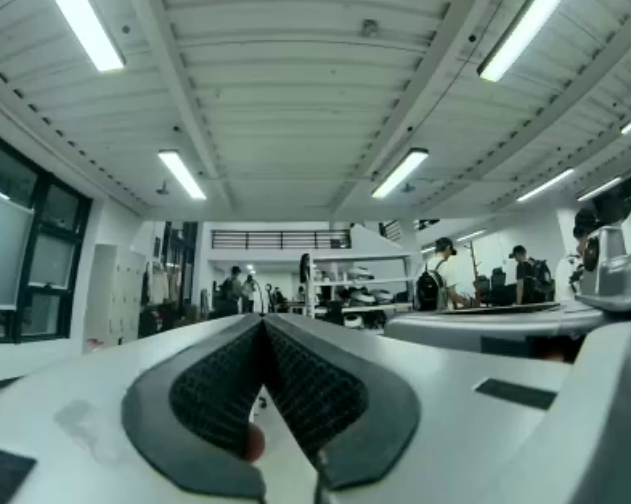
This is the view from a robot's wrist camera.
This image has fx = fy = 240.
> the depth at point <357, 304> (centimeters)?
408.2
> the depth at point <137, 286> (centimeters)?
327.7
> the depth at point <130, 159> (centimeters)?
233.6
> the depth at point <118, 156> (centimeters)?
221.9
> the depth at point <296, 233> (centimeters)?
698.8
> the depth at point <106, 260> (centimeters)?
263.0
